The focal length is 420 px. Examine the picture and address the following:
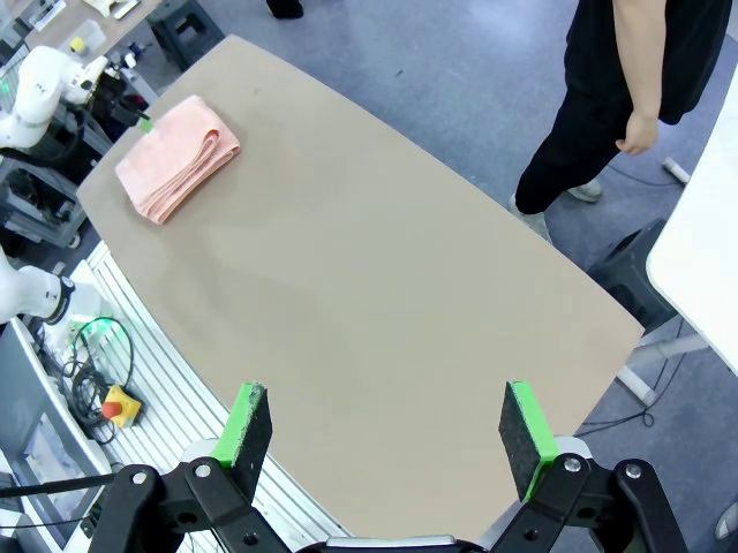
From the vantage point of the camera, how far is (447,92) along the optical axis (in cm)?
184.5

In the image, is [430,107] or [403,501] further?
[430,107]

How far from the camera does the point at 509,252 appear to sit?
2.303ft

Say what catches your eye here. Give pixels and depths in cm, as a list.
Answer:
- towel (179, 156): 79.2 cm

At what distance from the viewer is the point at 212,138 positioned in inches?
30.69

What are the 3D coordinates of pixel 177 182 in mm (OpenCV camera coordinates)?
(-403, -208, 783)

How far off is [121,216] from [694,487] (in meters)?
2.249

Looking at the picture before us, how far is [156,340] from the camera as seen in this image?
0.904 metres

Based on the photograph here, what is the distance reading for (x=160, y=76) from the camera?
2140mm

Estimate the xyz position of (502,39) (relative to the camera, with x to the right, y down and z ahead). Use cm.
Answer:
(69.9, -130.7, 190.1)

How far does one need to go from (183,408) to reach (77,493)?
0.414m

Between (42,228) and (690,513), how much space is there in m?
3.477

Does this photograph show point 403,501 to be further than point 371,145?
No

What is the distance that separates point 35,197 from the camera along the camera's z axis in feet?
6.094

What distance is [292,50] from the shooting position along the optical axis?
2062mm

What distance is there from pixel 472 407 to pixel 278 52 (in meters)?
2.185

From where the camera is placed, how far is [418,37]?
1967 mm
